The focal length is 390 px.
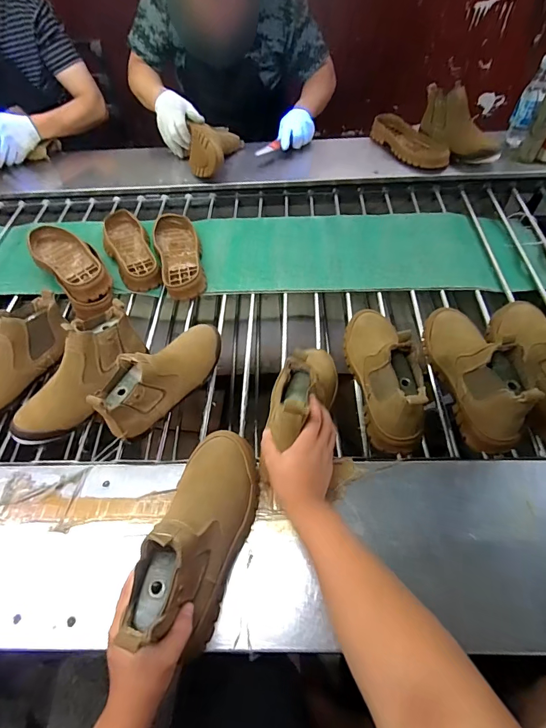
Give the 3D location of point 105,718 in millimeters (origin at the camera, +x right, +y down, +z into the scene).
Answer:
(-165, 349, 380)

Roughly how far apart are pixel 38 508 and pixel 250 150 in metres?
1.17

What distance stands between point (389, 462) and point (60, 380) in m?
0.58

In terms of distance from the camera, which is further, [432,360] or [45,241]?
[45,241]

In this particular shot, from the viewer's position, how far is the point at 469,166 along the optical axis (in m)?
1.14

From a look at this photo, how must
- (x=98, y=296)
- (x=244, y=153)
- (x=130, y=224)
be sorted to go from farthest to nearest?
(x=244, y=153)
(x=130, y=224)
(x=98, y=296)

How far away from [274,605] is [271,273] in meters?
0.68

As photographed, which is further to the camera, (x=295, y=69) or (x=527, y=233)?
(x=295, y=69)

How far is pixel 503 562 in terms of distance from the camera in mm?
514

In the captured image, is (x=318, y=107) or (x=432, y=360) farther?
(x=318, y=107)

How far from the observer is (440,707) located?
0.979 feet

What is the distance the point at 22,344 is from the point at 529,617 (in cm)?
87.9

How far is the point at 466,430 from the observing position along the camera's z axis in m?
0.65

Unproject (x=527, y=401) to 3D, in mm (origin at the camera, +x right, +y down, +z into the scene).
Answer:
(347, 51, 527)

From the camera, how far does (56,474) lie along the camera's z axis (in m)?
0.62

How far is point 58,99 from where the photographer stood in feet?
4.67

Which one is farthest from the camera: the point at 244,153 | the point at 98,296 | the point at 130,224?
the point at 244,153

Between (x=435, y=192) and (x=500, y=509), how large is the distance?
936mm

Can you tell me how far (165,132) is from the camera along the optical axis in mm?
1186

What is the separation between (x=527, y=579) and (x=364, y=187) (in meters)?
1.02

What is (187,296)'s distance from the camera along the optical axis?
0.90 metres

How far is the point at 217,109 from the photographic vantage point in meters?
1.36

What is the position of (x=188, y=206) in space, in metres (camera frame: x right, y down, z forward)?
(-0.252, -0.471, 1.156)
